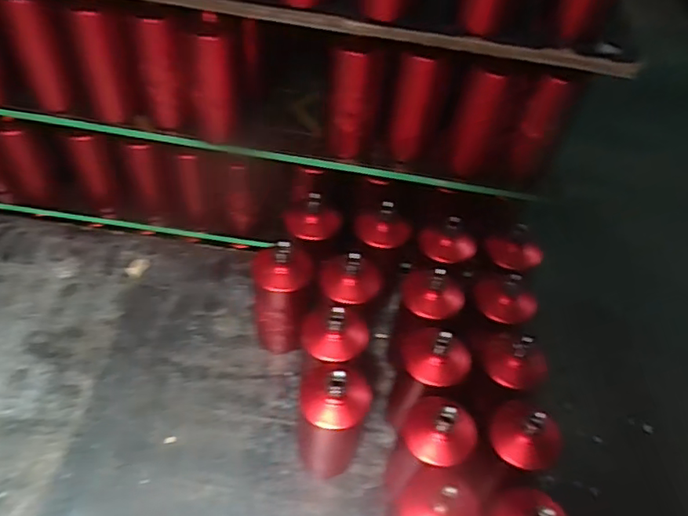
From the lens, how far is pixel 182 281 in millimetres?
950

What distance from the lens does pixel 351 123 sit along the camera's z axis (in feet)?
2.64

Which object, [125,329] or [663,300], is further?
[663,300]

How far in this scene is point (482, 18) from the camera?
0.66m

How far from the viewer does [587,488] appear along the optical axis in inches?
54.36

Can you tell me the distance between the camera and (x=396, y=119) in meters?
0.81

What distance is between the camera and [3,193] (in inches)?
41.10

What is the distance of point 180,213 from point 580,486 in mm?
1157

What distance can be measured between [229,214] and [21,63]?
15.03 inches

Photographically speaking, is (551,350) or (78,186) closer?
(78,186)

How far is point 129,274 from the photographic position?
94.7 centimetres

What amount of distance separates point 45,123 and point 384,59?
1.814 ft

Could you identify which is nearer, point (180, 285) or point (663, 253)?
point (180, 285)

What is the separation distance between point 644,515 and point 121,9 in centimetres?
157.7

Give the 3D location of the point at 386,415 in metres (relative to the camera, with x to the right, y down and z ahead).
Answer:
(0.062, 0.229, 0.814)

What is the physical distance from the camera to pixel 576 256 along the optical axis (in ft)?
5.60

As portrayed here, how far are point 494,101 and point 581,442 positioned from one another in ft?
3.46

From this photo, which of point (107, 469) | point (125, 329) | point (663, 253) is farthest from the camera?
point (663, 253)

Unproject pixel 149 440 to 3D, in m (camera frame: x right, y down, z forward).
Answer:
(-0.268, 0.252, 0.771)

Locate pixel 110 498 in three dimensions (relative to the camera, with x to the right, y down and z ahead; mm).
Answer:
(-304, 313, 728)

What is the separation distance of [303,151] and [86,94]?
337 millimetres

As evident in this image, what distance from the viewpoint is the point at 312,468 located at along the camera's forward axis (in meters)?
0.76

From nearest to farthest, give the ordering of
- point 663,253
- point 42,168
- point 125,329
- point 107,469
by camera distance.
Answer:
point 107,469 → point 125,329 → point 42,168 → point 663,253
